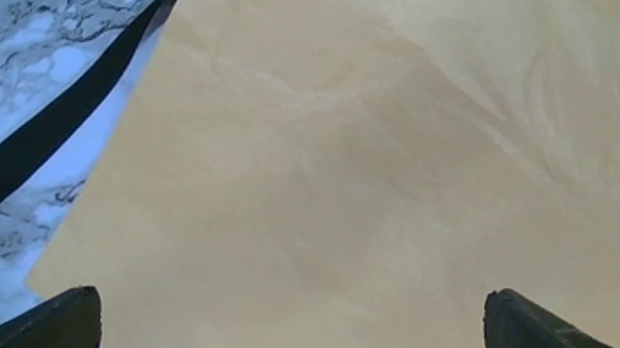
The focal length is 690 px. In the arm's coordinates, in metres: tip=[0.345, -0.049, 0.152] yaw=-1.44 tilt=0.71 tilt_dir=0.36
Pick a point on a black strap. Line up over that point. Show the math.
Black strap: at (18, 157)
Going straight down, the gripper lands at: (364, 204)
Error right in the picture ~ -0.153 m
Error up in the picture ~ 0.017 m
Picture right, in the arm's axes = (cos(yaw), sin(yaw)) = (cos(-1.44), sin(-1.44)) = (0.130, -0.991)
Picture up, in the arm's axes = (-sin(yaw), cos(yaw)) = (0.991, 0.130)
Move = error right * picture right + error up * picture up = -0.153 * (0.130, -0.991) + 0.017 * (0.991, 0.130) = (-0.003, 0.154) m
New position = tip + move = (0.345, -0.049) + (-0.003, 0.154) = (0.342, 0.105) m
Length of the move = sqrt((-0.003)**2 + 0.154**2) = 0.154 m
Lined up before the move (within 0.02 m)? 0.154 >= 0.02, so no
